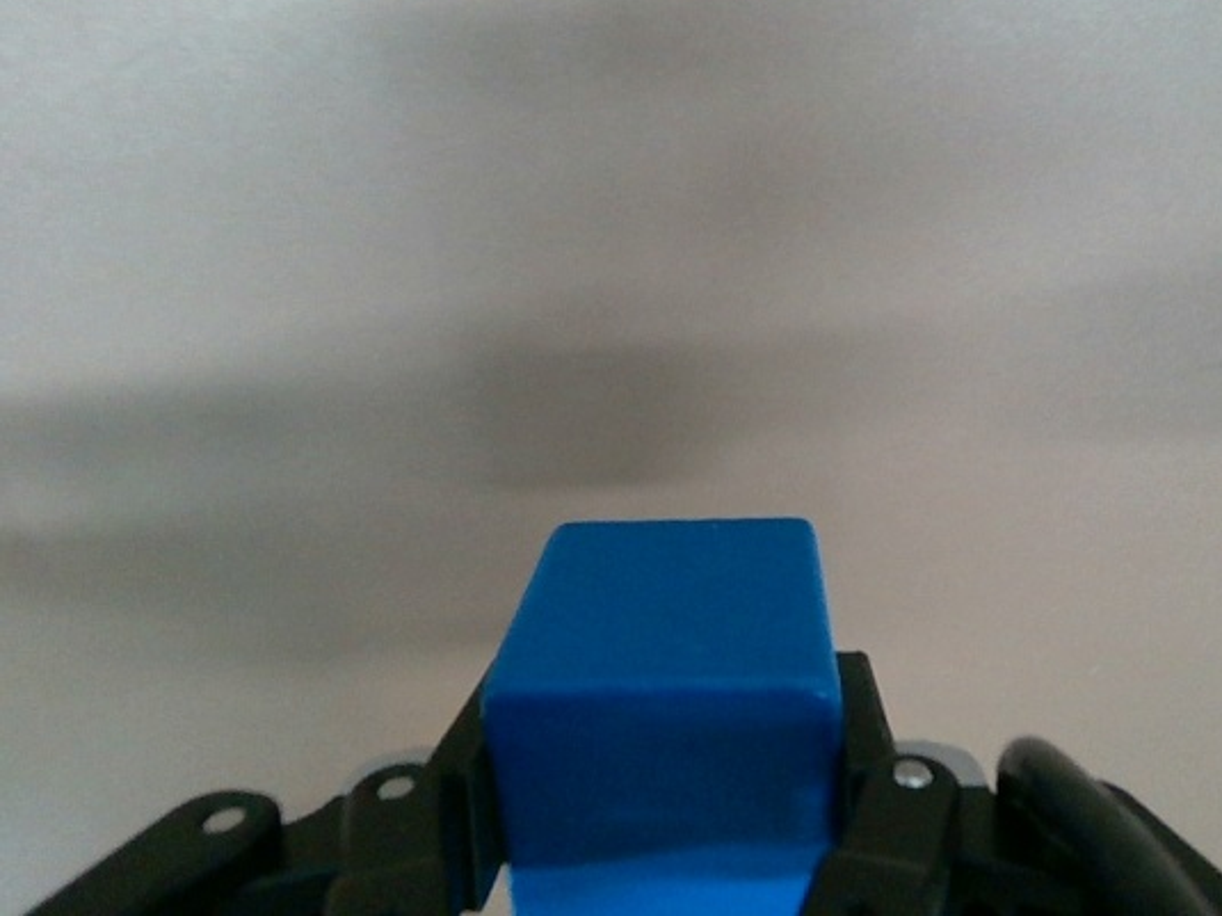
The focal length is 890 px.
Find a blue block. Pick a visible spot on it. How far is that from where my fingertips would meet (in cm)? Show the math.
Where the fingertips would meet: pixel (678, 693), depth ≈ 16.4 cm
Blue block: pixel (663, 700), depth ≈ 11.6 cm
Forward = object depth - fingertip depth = 11.6 - 16.4 = -4.8 cm
Right of the fingertips ≈ 0.1 cm
Down from the fingertips ≈ -1.7 cm
Straight-line distance = √(forward² + right² + down²) = √((-4.8)² + 0.1² + (-1.7)²) = 5.1 cm
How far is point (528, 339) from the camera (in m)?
0.29
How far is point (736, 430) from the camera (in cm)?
29.9
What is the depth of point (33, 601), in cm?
37.9
